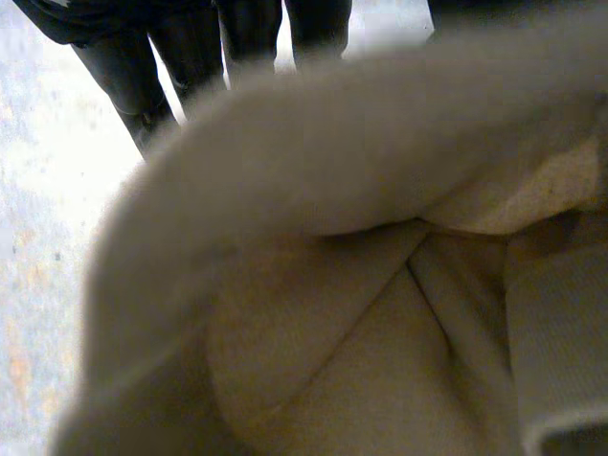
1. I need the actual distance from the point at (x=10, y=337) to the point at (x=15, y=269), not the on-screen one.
10.3 centimetres.
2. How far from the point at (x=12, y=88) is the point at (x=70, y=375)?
53.3 centimetres.
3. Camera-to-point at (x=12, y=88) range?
69.1 centimetres.
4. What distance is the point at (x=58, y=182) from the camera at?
64.8 centimetres.
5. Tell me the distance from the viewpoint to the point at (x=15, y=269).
57.3 centimetres.
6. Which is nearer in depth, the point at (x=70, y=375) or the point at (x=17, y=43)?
The point at (x=70, y=375).
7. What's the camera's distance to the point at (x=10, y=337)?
53.6 centimetres.
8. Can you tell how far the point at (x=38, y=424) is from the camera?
50.6 centimetres.
